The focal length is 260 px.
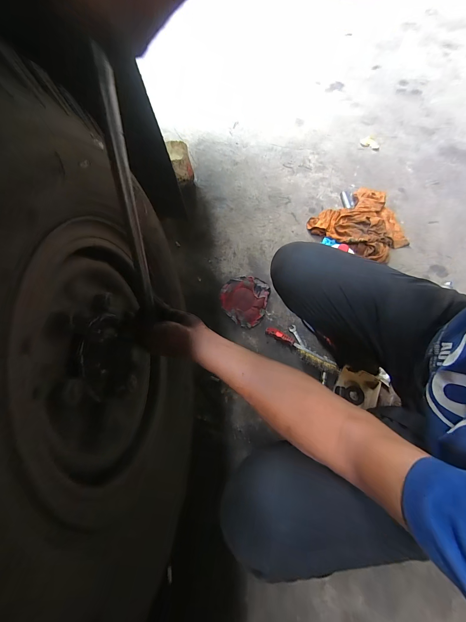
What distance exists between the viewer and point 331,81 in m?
1.336

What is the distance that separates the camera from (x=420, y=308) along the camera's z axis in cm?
41.0

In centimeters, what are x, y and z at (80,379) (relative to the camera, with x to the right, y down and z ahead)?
(-19.9, 8.8, 36.2)

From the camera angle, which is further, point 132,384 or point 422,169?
point 422,169

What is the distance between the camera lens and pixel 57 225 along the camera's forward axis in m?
0.298

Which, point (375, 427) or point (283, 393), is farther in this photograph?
point (283, 393)

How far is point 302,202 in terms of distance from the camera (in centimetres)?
104.1

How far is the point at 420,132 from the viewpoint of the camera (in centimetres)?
113.3

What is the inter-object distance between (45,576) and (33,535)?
3.1cm

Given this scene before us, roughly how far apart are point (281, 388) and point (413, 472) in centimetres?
16.0

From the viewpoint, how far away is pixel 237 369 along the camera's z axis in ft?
1.213

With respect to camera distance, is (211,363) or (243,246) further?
(243,246)

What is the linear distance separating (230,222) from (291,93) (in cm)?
96.9

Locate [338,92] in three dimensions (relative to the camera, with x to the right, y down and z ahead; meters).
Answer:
(0.571, -1.176, 1.326)

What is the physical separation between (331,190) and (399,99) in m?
0.764

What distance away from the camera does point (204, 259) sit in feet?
3.191

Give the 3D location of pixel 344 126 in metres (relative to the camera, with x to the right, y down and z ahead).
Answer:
(0.542, -0.888, 1.195)

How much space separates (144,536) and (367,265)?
0.579m

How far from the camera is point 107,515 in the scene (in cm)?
34.8

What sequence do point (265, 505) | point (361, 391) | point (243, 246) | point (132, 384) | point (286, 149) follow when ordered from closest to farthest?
point (265, 505) < point (132, 384) < point (361, 391) < point (243, 246) < point (286, 149)

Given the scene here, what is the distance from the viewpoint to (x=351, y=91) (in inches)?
50.39

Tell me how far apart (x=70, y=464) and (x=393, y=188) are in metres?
1.299

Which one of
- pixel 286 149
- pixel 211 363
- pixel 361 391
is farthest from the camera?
pixel 286 149
